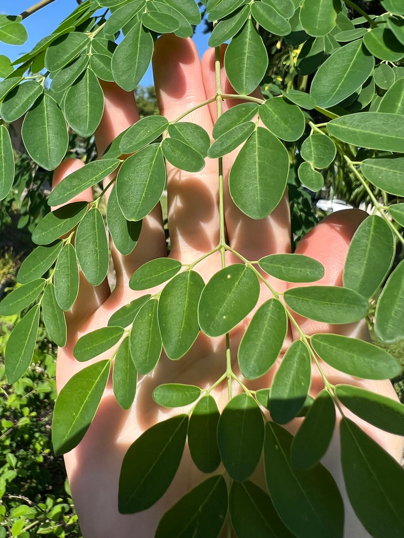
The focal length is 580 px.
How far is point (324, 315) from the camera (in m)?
0.183
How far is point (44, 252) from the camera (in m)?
0.217
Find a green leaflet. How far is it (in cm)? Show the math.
Location: (77, 405)
Endpoints: (55, 453), (100, 360)
Apparent size = √((100 - 55)² + (453 - 360)²) = 103 px
Actual size ≈ 3.4 cm
Depth = focal length × actual size / apparent size = 580 × 3.4 / 103 = 19.1 cm
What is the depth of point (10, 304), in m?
0.218
